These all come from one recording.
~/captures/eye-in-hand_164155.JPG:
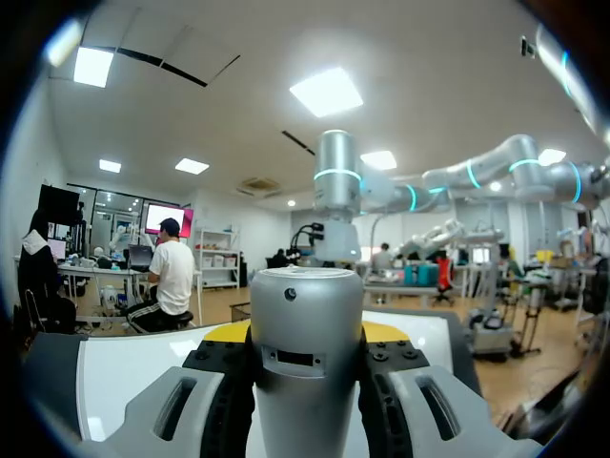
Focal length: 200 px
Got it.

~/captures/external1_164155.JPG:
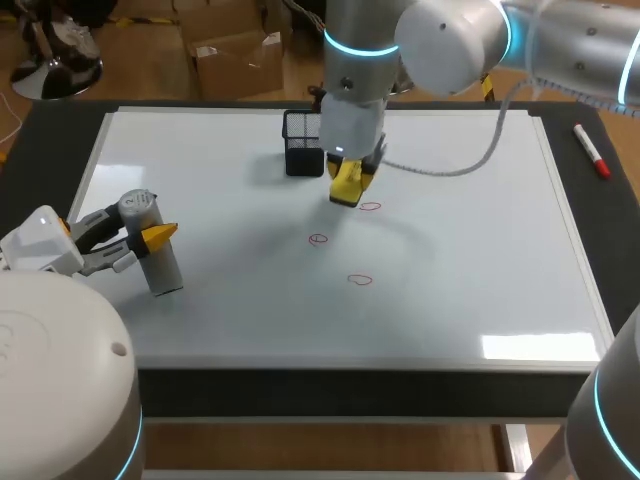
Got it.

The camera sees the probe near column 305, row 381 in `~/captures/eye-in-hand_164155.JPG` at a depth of 0.06 m.
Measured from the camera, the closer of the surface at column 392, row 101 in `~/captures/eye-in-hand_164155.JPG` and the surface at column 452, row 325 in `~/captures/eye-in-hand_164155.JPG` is the surface at column 452, row 325 in `~/captures/eye-in-hand_164155.JPG`.
